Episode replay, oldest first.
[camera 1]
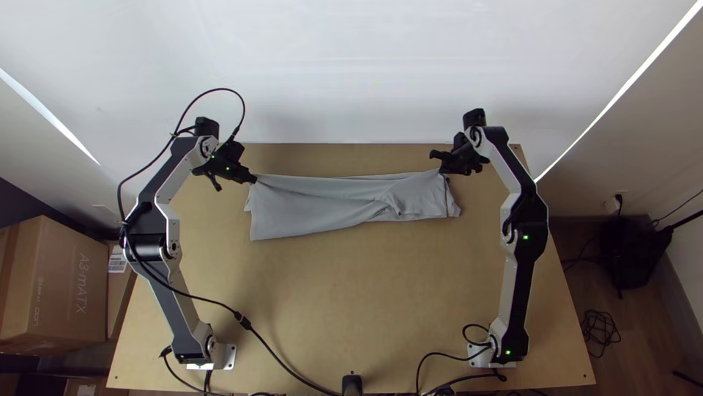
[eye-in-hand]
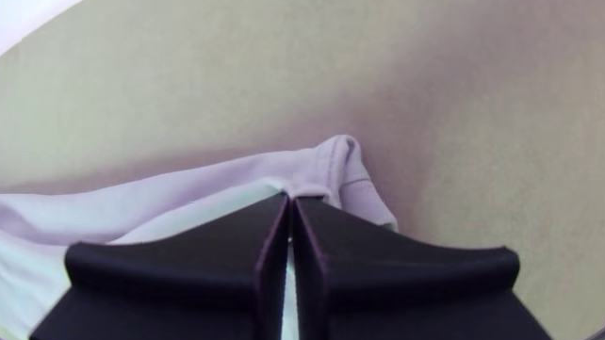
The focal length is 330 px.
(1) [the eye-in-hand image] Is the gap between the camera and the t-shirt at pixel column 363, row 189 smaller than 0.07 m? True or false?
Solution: False.
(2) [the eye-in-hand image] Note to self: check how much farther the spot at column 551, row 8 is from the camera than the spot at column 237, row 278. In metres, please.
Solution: The spot at column 551, row 8 sits deeper in the scene than the spot at column 237, row 278, by 0.066 m.
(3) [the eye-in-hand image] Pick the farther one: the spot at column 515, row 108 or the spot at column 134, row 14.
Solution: Of the spot at column 515, row 108 and the spot at column 134, row 14, the camera is farther from the spot at column 134, row 14.
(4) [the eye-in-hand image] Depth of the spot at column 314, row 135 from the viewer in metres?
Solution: The spot at column 314, row 135 appears at a camera distance of 0.143 m.
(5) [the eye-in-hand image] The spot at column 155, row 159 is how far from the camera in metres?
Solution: The depth of the spot at column 155, row 159 is 0.166 m.
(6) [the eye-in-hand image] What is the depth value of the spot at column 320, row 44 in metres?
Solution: Along the camera's viewing axis, the spot at column 320, row 44 is 0.137 m out.
